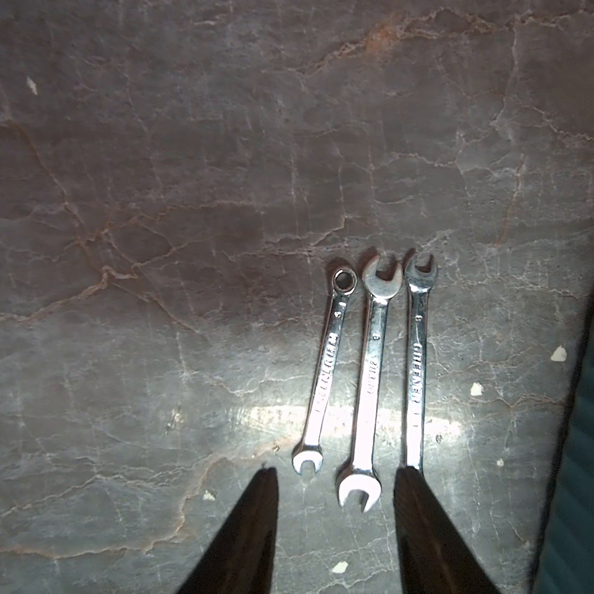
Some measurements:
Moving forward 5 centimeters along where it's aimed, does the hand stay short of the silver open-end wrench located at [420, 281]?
Yes

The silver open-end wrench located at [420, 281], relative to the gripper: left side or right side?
I'm going with right.

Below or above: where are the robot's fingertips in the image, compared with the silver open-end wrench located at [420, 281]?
In the image, the robot's fingertips are below the silver open-end wrench located at [420, 281].

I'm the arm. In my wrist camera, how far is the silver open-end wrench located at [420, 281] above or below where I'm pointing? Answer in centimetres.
Looks like 2.1 centimeters up.

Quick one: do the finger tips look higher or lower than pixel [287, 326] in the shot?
In the shot, the finger tips appear lower than pixel [287, 326].

